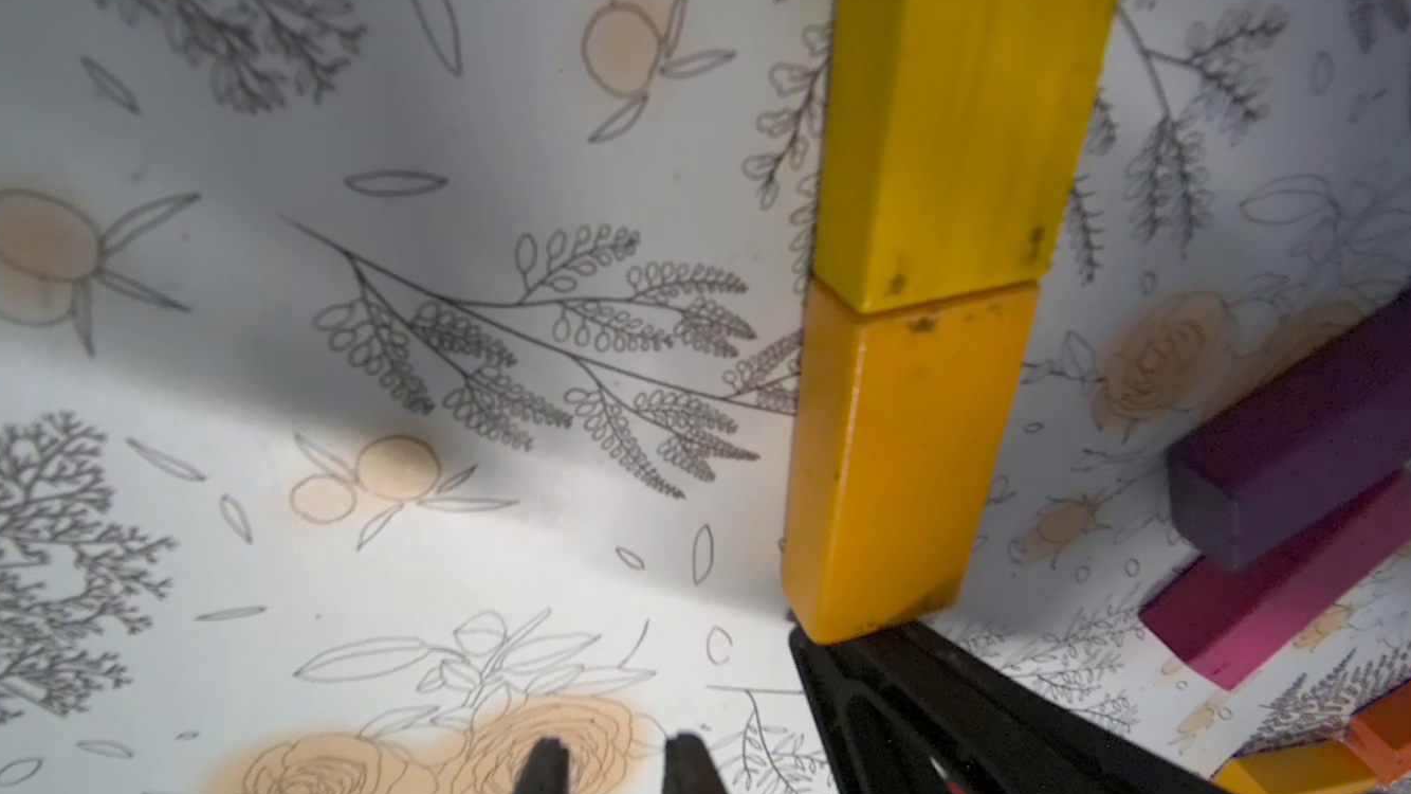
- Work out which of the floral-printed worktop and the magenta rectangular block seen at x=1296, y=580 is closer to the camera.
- the floral-printed worktop
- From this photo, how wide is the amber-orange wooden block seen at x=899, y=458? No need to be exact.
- 3 centimetres
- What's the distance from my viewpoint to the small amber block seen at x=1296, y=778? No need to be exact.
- 24 centimetres
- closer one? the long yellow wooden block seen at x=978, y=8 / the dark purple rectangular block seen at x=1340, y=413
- the long yellow wooden block
